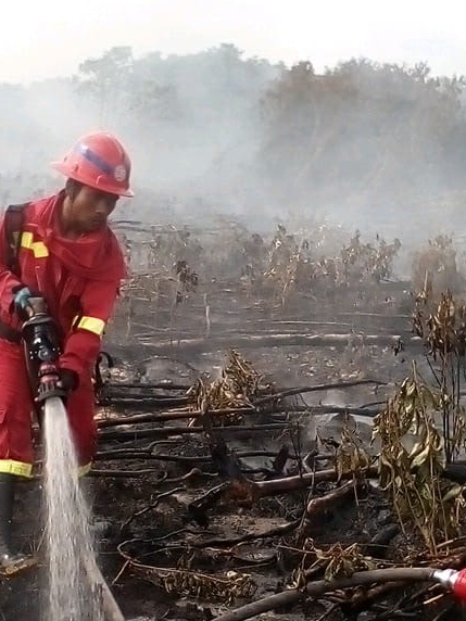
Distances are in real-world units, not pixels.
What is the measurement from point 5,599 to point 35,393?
957 mm

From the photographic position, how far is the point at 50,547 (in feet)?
13.6

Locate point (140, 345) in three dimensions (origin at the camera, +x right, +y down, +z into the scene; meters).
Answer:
(-0.93, 0.36, 9.54)

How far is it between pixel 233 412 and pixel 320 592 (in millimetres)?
1971

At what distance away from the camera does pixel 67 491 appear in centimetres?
418

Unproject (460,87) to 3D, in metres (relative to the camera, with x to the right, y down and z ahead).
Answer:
(6.78, -6.56, 29.92)

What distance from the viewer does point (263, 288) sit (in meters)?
13.2

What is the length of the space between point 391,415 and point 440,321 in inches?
29.1

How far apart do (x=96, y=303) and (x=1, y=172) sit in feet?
119

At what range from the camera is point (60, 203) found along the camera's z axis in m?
4.63

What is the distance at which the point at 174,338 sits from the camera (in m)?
9.90

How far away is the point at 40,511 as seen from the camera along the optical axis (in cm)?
503

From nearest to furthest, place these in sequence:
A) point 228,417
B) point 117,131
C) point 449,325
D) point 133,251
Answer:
point 449,325, point 228,417, point 133,251, point 117,131

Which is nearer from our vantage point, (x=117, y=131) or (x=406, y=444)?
(x=406, y=444)

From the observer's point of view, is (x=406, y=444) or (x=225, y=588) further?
(x=406, y=444)

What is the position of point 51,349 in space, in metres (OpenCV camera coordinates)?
(-0.80, 0.17, 4.20)

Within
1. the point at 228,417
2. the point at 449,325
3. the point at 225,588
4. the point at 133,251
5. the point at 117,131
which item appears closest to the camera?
the point at 225,588

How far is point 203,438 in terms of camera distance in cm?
628

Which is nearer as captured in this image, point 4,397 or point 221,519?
point 4,397

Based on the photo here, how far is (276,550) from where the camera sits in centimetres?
451

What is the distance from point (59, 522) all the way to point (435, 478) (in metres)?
1.75

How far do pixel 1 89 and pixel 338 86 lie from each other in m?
24.6

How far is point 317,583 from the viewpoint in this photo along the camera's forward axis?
388 centimetres
